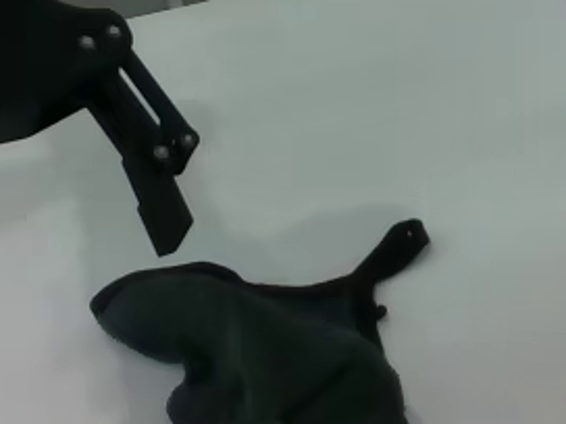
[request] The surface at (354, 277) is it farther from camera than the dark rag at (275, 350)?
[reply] yes
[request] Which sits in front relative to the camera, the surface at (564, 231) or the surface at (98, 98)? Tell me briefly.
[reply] The surface at (98, 98) is in front.
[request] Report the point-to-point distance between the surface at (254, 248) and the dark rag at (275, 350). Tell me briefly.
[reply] Around 11.3 centimeters, point to point.
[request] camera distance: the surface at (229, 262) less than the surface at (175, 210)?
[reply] no
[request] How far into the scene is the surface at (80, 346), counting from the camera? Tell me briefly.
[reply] It's roughly 51.1 centimeters from the lens.
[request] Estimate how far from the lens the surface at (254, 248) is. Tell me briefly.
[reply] Around 54.9 centimeters.
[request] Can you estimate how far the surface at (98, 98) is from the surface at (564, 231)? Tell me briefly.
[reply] Just about 21.8 centimeters.
